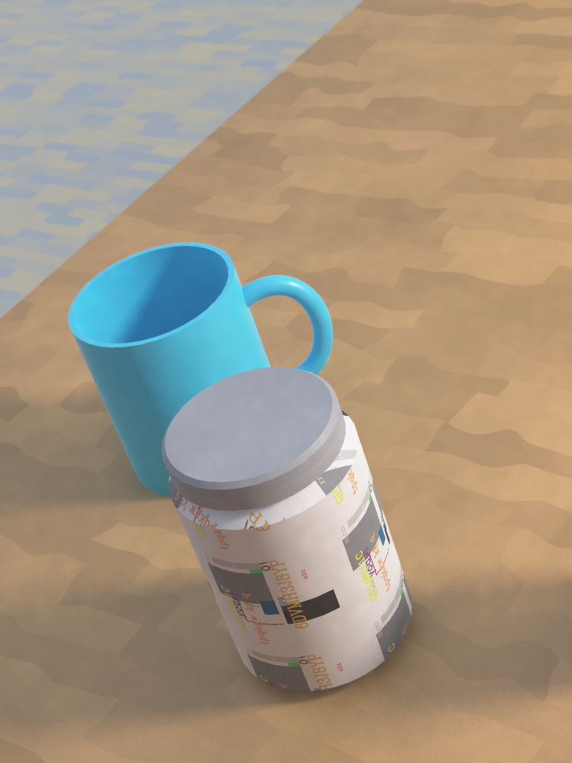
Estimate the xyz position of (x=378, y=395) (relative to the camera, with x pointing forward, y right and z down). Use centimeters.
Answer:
(78.4, 4.8, 0.7)

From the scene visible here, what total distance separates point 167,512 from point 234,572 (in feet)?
0.55

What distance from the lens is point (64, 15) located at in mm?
3504

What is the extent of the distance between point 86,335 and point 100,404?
10.1cm

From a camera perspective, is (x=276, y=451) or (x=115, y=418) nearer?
(x=276, y=451)

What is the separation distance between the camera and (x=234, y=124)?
107.7 centimetres

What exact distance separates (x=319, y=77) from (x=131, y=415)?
1.455 ft

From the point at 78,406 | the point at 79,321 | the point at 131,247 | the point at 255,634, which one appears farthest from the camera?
the point at 131,247

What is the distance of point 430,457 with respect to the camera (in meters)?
0.73

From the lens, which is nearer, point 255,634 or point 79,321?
point 255,634

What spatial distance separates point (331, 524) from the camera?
58.4 centimetres

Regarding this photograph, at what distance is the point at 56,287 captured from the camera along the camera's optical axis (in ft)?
3.17

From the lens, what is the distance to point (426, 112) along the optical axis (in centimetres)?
101.0

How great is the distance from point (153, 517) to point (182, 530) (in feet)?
0.07

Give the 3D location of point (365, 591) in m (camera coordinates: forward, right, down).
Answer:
(0.609, 0.032, 0.084)

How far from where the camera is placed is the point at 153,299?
30.89 inches

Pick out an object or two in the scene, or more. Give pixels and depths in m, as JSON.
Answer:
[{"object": "jar", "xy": [287, 527], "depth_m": 0.575}]

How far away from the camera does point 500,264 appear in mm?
846
